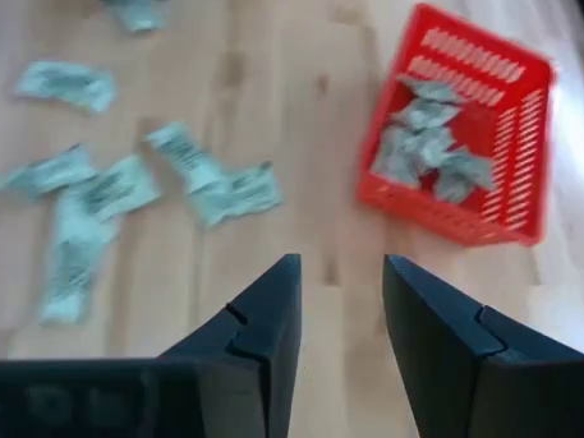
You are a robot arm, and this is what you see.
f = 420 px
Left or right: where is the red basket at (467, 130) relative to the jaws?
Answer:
right
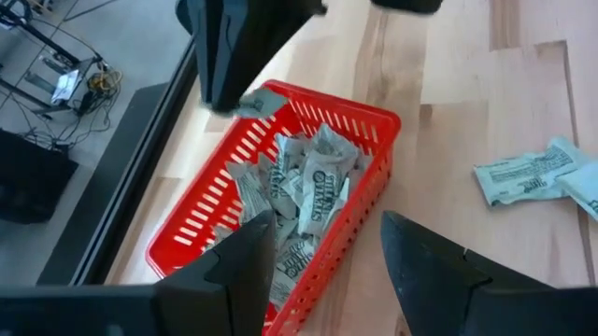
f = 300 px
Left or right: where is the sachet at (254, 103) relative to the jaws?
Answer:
left
